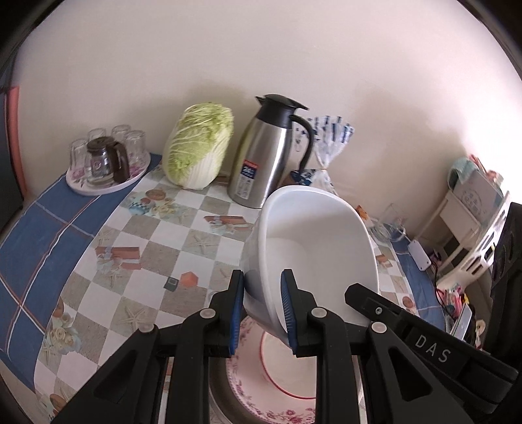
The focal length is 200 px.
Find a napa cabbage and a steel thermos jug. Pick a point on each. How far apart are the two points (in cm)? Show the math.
Napa cabbage: at (199, 147), depth ≈ 38.7 cm
Steel thermos jug: at (264, 153), depth ≈ 42.8 cm
Offset across the image ≈ 13.8 cm
Depth offset = 42.8 - 38.7 = 4.1 cm
Distance = √(offset across the image² + depth offset²) = √(13.8² + 4.1²) = 14.4 cm
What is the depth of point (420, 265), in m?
0.545
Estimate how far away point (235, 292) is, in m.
0.096
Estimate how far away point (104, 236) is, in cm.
30.5
